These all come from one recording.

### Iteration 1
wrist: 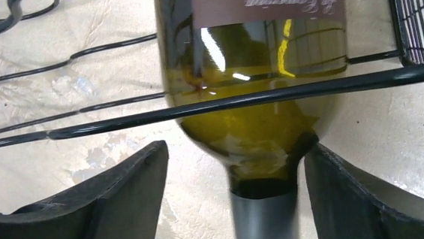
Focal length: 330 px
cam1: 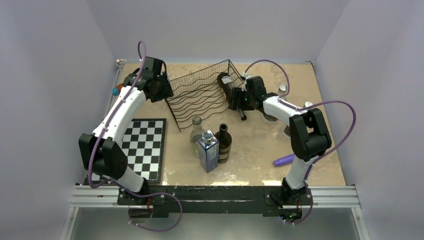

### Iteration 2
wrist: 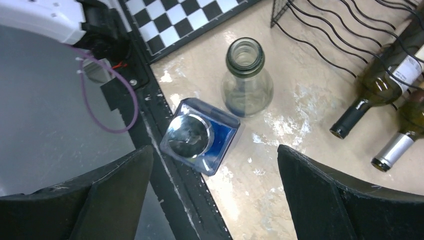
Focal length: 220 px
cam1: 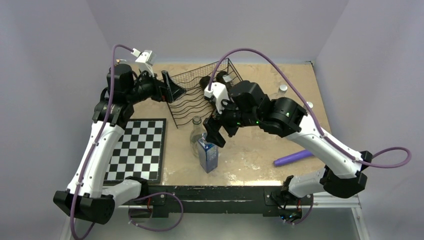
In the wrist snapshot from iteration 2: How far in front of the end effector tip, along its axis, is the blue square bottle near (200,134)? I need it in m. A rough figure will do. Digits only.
0.03
